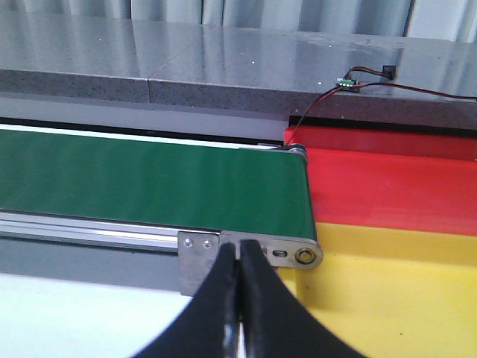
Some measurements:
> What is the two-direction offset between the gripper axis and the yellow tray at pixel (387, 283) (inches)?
Right by 5.3 in, down by 5.7 in.
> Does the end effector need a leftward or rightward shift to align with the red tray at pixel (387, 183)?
Right.
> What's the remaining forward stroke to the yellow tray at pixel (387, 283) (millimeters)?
185 mm.
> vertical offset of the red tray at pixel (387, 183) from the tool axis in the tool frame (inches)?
Down by 4.8 in.
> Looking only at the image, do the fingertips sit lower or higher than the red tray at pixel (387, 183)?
Lower.
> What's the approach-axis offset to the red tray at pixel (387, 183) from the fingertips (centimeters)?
36.8 cm.
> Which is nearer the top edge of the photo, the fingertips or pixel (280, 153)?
Pixel (280, 153).
